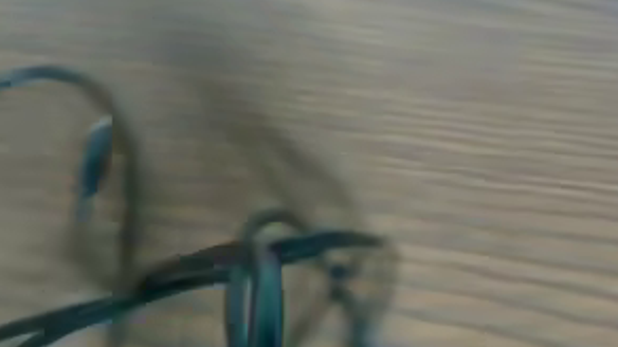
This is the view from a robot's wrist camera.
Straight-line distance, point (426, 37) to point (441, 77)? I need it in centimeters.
I get 2.4 centimeters.
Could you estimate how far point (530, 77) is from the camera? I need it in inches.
Depth: 14.8 inches.
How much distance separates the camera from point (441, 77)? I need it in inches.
Roughly 14.3 inches from the viewpoint.
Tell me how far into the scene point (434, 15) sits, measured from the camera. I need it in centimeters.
Its depth is about 37.7 centimeters.
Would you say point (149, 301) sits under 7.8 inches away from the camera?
no
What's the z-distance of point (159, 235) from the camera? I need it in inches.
It's about 11.8 inches away.
